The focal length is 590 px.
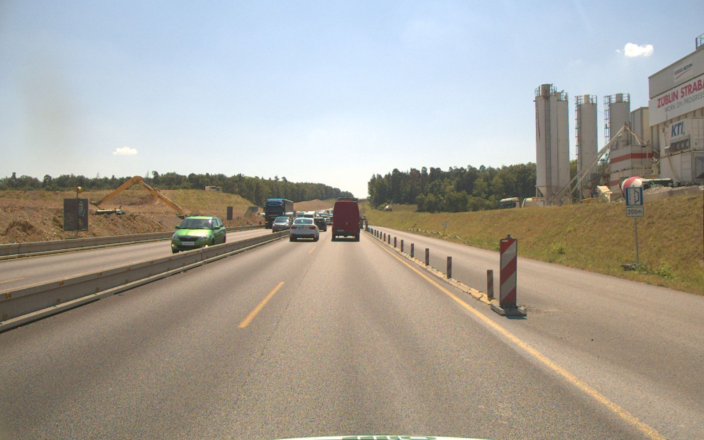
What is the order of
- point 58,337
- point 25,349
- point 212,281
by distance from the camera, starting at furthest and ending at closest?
point 212,281 > point 58,337 > point 25,349

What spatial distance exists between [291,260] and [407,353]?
1495 cm

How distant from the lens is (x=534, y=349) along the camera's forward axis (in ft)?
23.2

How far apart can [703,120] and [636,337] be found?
2152 inches

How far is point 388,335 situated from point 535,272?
35.6 feet

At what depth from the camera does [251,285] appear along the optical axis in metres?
13.5

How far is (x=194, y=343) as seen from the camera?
23.8 feet

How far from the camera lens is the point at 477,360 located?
6474mm

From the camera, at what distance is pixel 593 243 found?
93.0 ft

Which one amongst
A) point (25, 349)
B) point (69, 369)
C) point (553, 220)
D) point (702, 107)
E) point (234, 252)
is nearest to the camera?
point (69, 369)

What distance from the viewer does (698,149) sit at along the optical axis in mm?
53963

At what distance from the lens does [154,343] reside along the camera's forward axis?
7.26 m

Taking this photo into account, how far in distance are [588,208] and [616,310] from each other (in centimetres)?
2641

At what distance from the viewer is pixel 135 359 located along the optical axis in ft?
21.0

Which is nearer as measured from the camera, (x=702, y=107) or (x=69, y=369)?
(x=69, y=369)

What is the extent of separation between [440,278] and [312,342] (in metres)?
8.53

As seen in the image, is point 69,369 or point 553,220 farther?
point 553,220

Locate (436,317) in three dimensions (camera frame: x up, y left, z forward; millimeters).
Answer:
(-1515, -1236, 9336)

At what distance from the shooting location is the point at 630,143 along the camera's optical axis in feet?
222

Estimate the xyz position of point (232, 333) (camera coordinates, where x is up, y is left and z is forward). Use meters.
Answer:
(-1.48, 1.67, 7.87)

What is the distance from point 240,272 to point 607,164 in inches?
2874

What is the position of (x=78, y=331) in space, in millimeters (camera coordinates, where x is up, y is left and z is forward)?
(-1485, 3795, 8035)
